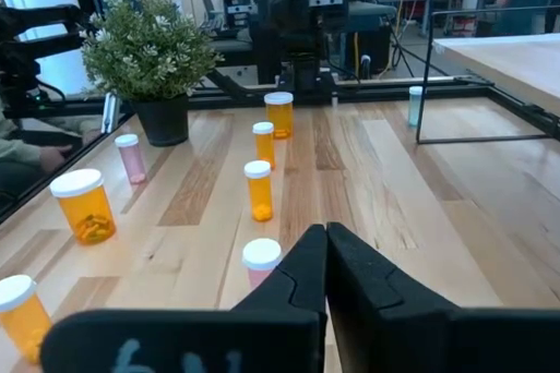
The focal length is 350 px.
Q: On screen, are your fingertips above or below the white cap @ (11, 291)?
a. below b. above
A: b. above
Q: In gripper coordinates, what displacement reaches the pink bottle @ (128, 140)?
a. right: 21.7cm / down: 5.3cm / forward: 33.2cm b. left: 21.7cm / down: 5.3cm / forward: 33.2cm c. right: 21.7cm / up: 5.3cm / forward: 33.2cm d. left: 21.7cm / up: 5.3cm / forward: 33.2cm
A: b. left: 21.7cm / down: 5.3cm / forward: 33.2cm
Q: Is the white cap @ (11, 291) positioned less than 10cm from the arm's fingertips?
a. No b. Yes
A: a. No
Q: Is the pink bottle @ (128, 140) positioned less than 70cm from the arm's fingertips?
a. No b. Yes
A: b. Yes
